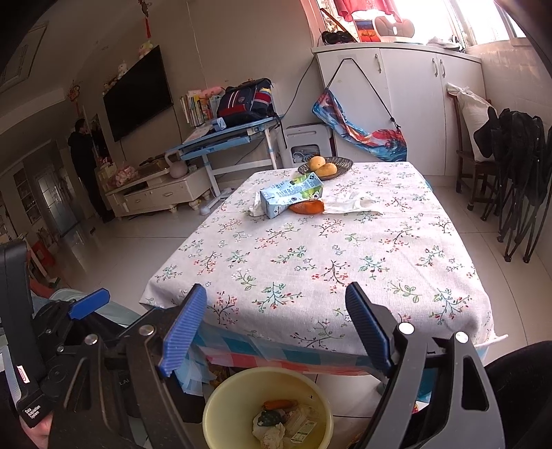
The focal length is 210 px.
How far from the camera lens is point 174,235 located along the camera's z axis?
4.729 ft

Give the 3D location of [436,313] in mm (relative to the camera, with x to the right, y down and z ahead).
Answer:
(160, 81, 155)

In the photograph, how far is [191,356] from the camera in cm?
37.3

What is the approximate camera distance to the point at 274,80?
1.28 m

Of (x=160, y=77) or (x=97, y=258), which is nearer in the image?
(x=160, y=77)

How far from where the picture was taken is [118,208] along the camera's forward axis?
2.17 m

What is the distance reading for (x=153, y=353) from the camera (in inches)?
2.35

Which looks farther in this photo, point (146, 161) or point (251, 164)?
point (146, 161)

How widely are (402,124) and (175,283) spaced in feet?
4.59

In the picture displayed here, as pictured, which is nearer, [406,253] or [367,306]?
[367,306]

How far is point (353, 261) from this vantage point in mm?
257

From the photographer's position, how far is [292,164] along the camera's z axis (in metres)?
1.42

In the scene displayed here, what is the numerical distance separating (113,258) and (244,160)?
1.43 meters

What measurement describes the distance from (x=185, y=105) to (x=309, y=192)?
61.67 inches

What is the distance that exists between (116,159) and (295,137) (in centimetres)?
255.4

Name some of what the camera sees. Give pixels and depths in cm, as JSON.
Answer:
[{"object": "blue carton", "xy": [292, 196], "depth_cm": 39.5}, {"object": "yellow bin", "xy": [221, 408], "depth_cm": 28.2}]

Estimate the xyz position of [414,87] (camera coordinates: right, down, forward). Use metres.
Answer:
(0.834, -0.870, 0.853)

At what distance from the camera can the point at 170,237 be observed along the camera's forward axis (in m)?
1.44
